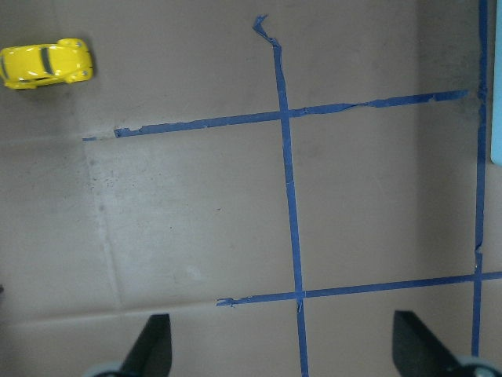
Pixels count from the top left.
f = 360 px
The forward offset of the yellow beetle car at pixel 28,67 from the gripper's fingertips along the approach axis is 25.6 centimeters.
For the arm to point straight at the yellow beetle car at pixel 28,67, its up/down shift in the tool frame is 17.0 centimeters up.
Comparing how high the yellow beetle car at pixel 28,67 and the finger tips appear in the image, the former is higher.
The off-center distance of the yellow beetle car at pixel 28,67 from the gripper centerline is 26.1 centimeters left.
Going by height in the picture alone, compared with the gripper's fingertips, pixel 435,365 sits lower.
